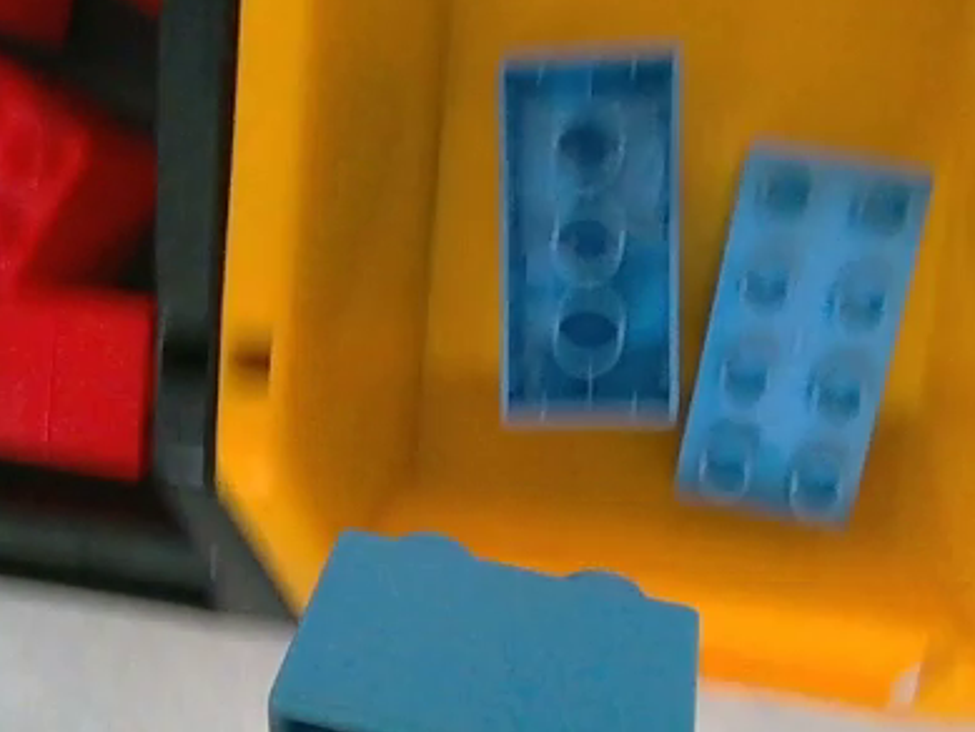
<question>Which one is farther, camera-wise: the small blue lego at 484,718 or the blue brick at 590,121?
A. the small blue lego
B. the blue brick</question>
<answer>B.</answer>
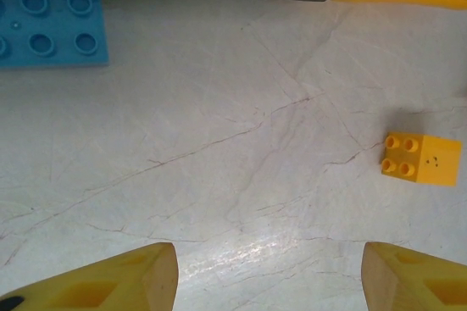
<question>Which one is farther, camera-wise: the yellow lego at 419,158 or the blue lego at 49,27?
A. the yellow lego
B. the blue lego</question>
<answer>A.</answer>
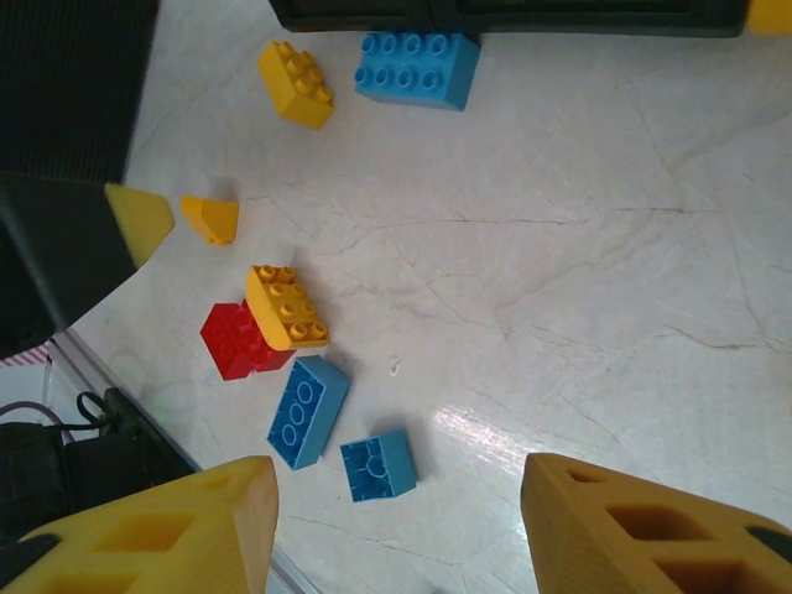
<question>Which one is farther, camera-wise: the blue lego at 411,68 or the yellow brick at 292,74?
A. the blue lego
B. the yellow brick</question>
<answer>B.</answer>
